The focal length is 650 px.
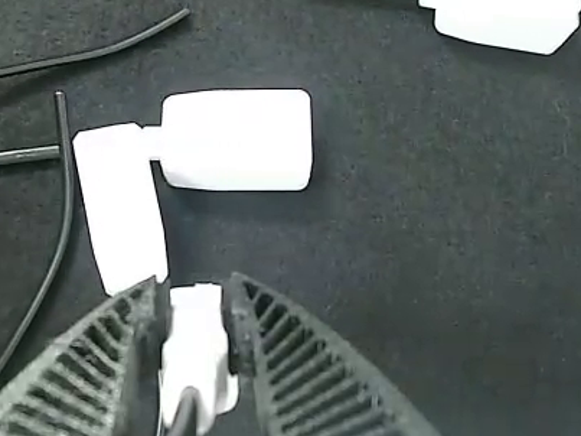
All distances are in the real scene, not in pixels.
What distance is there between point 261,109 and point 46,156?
7.4 centimetres

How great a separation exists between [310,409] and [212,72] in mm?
164

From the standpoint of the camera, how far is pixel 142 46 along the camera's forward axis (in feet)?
0.769

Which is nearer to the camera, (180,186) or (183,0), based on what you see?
(180,186)

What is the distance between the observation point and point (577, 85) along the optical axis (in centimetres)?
25.9

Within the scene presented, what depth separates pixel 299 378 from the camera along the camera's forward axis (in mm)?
103

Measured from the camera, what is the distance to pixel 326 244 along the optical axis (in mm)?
223

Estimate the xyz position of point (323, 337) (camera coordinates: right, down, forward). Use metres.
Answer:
(0.006, 0.020, 0.111)

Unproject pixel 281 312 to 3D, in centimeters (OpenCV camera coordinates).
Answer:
(-0.2, 1.8, 12.3)

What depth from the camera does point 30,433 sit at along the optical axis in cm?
8.8

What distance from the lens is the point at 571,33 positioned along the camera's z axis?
0.267 meters

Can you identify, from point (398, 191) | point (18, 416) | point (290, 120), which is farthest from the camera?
point (398, 191)

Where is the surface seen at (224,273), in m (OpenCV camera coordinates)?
(-0.022, 0.018, 0.214)

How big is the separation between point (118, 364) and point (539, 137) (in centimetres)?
19.5

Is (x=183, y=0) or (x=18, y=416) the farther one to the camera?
(x=183, y=0)

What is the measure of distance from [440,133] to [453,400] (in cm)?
9.3

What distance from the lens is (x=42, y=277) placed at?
20.4 cm

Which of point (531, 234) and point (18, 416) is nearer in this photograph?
point (18, 416)

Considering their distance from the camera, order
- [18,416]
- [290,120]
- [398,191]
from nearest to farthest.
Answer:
1. [18,416]
2. [290,120]
3. [398,191]

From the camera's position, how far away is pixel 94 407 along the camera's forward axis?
0.094m

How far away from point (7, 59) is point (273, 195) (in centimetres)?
10.5

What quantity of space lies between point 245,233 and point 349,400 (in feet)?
0.415

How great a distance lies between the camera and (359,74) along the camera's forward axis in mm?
245
